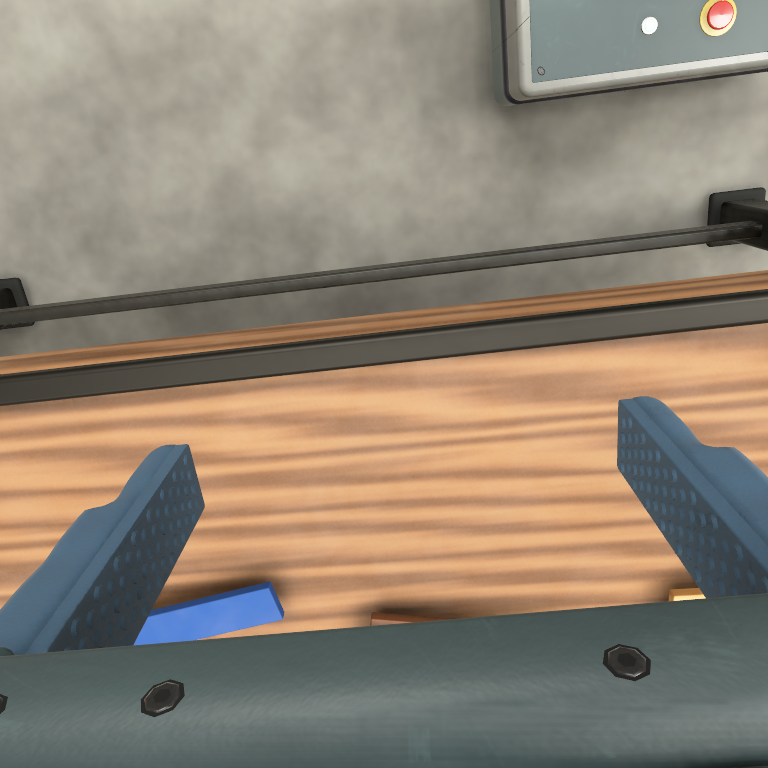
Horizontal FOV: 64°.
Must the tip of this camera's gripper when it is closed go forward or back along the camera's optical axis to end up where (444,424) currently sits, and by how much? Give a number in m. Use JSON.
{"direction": "forward", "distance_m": 0.246}

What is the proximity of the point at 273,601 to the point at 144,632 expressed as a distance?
0.333ft

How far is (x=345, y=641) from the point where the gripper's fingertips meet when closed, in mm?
92

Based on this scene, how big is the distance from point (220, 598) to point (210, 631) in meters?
0.03

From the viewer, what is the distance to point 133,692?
69 millimetres

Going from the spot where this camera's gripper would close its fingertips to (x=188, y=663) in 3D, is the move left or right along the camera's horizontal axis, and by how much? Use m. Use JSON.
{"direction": "left", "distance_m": 0.028}

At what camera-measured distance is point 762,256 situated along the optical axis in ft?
3.91

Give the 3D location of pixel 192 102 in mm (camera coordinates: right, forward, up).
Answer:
(-345, 1108, 507)

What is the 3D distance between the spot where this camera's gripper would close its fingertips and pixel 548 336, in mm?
236

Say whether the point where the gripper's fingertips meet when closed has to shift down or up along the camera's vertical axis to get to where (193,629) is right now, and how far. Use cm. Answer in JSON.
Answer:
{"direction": "down", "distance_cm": 16.1}

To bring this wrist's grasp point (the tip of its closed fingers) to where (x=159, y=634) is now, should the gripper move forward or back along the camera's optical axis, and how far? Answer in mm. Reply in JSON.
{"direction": "forward", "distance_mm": 290}

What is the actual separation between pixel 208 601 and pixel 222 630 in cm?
2.7

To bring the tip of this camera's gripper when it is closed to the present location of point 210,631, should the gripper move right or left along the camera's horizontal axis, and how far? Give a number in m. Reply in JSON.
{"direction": "left", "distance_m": 0.132}

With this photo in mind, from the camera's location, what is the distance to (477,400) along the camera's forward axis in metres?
0.40

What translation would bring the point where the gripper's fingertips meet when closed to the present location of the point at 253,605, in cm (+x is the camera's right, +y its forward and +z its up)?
(-9.9, 27.9, -14.0)

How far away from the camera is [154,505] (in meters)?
0.14

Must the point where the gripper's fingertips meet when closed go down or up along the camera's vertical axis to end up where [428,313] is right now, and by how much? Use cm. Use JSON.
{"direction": "up", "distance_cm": 6.6}

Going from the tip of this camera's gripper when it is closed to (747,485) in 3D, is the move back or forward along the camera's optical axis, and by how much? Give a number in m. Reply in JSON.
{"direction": "back", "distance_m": 0.050}

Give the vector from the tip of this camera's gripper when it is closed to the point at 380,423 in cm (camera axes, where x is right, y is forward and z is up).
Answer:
(-0.7, 24.7, -0.8)

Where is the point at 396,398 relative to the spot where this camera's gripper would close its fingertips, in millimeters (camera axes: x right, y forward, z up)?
(3, 240, 9)
